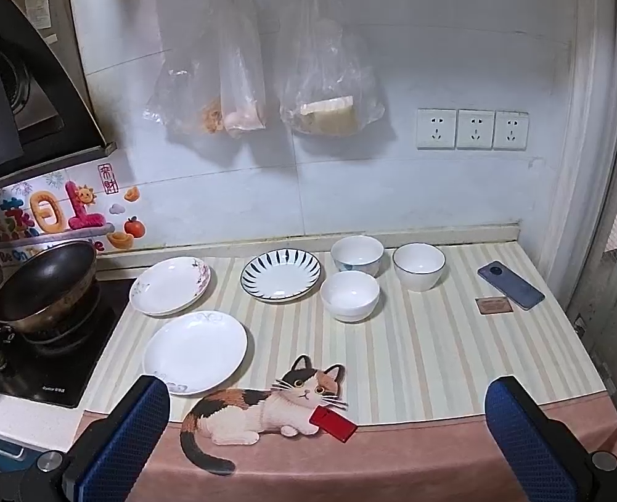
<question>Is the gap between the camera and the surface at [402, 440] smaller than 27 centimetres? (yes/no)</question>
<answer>no</answer>
